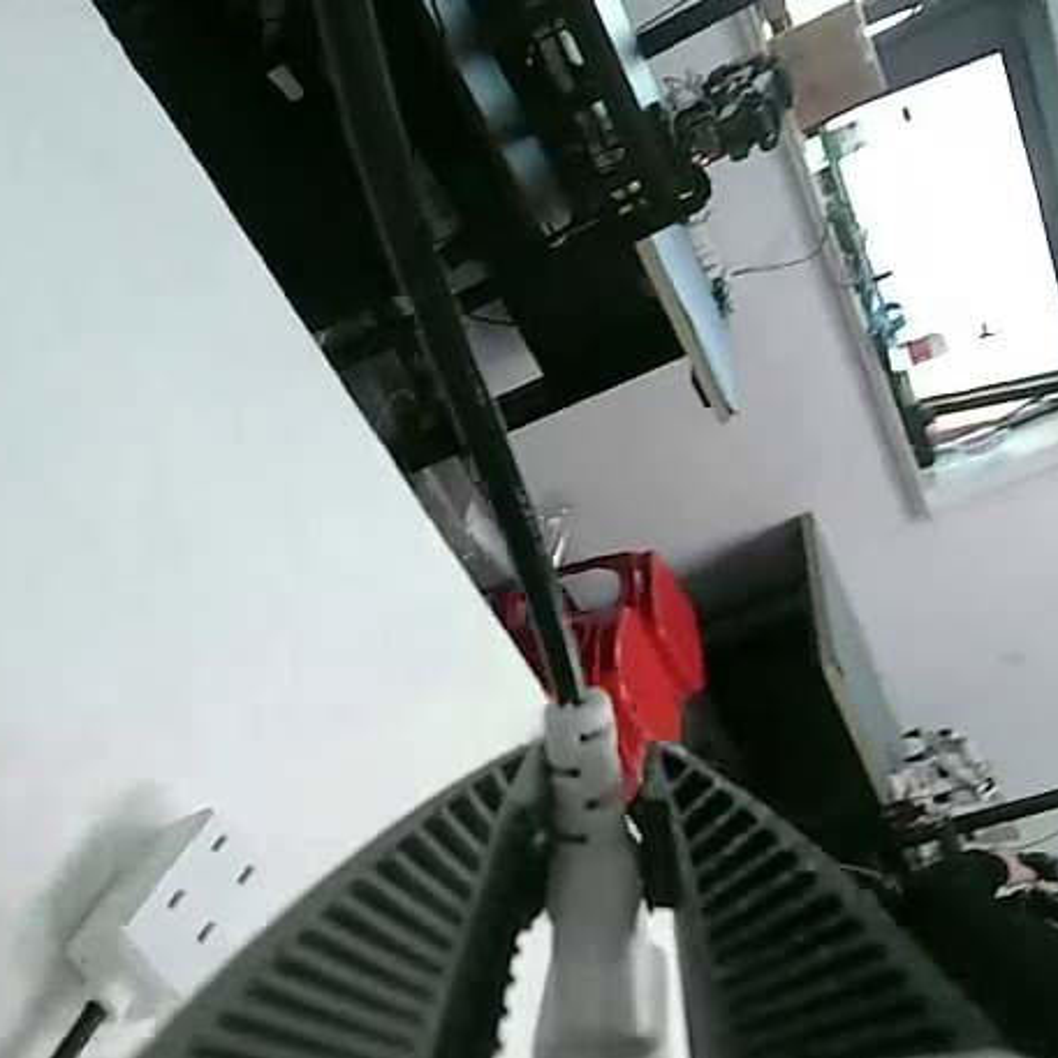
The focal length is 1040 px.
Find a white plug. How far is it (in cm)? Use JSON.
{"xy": [165, 927], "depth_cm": 26.9}
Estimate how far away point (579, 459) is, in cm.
225.5
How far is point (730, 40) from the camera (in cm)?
176.4
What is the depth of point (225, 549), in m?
0.359
